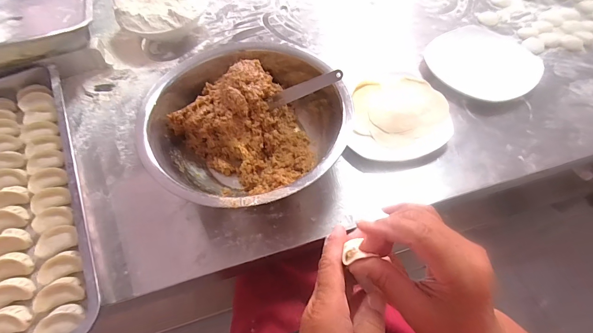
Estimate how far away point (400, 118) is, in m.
0.499
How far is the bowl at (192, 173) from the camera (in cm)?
47.1
